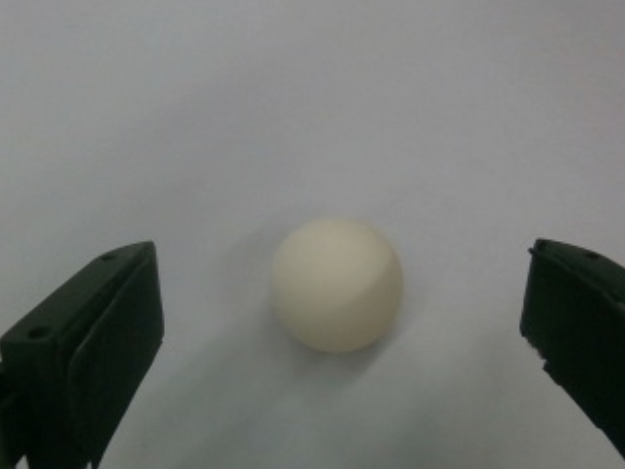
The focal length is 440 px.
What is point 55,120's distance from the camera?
0.563 ft

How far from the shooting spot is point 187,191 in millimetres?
164

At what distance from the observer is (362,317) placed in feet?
0.392

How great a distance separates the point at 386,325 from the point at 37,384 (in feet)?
0.294

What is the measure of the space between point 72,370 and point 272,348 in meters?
0.085

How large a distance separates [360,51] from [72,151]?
135mm

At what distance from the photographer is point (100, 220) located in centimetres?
15.5

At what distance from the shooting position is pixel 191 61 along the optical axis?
194 millimetres

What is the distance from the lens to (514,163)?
0.190m

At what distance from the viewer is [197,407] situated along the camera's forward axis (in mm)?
131

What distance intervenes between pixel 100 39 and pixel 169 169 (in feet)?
0.258

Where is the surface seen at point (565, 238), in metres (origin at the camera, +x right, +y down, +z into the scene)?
(0.099, 0.002, 0.175)

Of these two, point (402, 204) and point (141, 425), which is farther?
point (402, 204)

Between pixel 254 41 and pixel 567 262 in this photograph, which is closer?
pixel 567 262

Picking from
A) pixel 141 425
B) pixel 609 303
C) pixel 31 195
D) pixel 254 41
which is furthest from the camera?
pixel 254 41

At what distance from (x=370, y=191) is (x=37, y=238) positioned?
0.122 m

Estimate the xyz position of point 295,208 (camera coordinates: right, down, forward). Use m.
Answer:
(-0.007, -0.010, 0.166)

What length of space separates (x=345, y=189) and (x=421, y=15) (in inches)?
4.64

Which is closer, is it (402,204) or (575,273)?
(575,273)

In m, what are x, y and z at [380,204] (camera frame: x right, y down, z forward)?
(0.026, -0.012, 0.172)

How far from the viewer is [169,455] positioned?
0.124 m

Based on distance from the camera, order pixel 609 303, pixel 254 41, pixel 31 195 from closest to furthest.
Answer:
pixel 609 303 < pixel 31 195 < pixel 254 41

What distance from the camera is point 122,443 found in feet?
0.407
